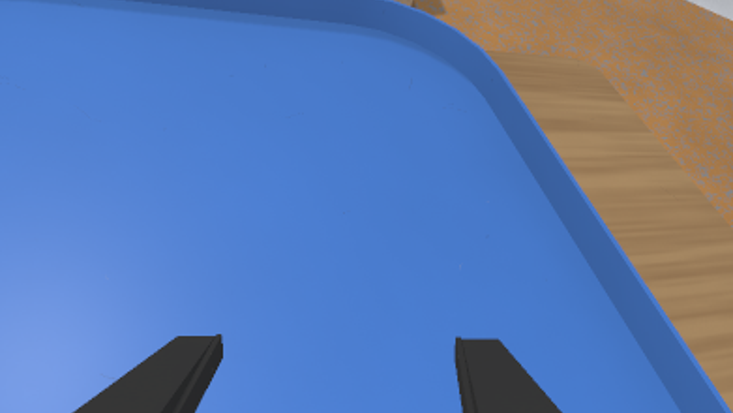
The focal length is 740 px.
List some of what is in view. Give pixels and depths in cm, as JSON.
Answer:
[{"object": "tray", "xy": [240, 207], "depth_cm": 21.7}]

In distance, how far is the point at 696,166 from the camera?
318mm

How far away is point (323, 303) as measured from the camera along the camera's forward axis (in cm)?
20.0

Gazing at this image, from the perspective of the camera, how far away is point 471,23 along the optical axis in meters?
0.354

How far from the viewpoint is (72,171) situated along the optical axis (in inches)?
8.23

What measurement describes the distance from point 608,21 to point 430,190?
217 mm

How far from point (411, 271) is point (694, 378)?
0.085m

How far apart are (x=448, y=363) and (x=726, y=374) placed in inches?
3.85

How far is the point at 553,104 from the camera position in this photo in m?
0.320

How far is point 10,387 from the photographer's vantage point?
6.29 inches

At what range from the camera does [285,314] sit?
193 millimetres

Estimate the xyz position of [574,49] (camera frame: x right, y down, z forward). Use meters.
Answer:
(0.105, -0.078, 0.367)

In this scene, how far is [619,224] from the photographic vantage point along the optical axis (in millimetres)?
269

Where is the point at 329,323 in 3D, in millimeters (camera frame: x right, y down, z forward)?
(-10, 31, 195)
